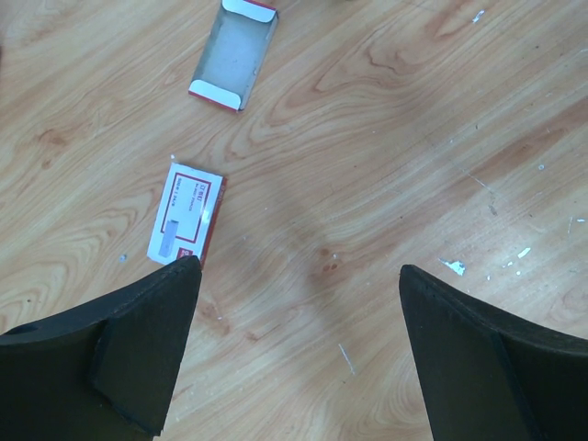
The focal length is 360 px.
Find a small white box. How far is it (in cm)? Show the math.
Location: (193, 192)
Edge pixels: (158, 210), (213, 226)
Span in pixels = sqrt((213 - 158)^2 + (226 - 210)^2) = 57 px
Real span ≈ 3.9 cm
Distance = focal length * real span / span in pixels = 360 * 3.9 / 57 = 24.6 cm
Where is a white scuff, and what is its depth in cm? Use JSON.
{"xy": [457, 266], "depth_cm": 23.0}
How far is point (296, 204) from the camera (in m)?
0.244
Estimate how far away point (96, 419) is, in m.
0.078
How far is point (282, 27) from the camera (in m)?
0.244
